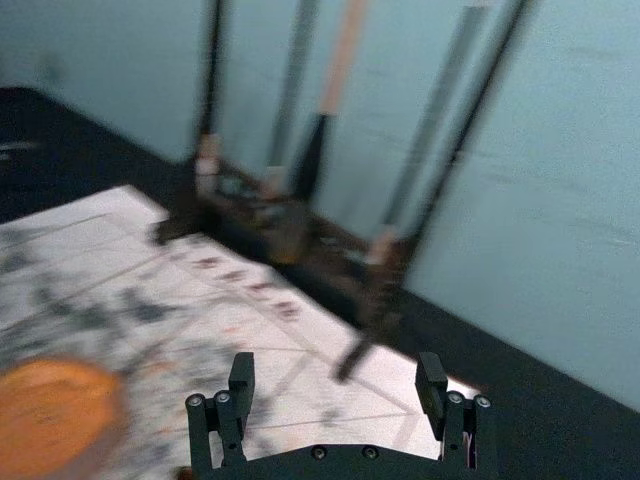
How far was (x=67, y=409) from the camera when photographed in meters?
0.254

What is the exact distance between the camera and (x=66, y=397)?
0.260 m

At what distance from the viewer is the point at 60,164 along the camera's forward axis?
1.716 feet

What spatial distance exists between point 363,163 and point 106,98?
46.2cm

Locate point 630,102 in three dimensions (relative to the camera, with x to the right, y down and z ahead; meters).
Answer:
(0.252, -0.111, 0.315)

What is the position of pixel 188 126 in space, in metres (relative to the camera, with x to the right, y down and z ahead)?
(-0.187, -0.165, 0.569)

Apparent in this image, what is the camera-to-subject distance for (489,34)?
0.344 meters

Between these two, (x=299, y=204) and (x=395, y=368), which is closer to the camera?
(x=299, y=204)

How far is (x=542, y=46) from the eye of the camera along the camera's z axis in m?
0.330

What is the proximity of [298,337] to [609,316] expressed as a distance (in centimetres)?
29.8

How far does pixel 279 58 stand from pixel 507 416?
442 mm

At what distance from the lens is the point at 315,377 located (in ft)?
1.102

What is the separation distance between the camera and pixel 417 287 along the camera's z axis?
463mm

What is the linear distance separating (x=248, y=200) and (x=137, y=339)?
165 mm

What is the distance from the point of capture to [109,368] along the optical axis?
0.300 metres

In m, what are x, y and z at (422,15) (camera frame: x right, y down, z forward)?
(0.099, -0.211, 0.367)

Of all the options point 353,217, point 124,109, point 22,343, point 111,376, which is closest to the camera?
point 111,376

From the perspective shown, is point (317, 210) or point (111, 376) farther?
point (317, 210)

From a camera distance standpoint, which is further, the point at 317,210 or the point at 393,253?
the point at 317,210

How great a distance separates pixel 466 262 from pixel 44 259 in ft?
1.405

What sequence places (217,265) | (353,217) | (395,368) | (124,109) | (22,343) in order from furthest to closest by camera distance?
(124,109) > (353,217) > (217,265) > (395,368) > (22,343)

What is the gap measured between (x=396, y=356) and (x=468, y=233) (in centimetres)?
15.0

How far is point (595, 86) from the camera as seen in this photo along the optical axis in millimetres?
322
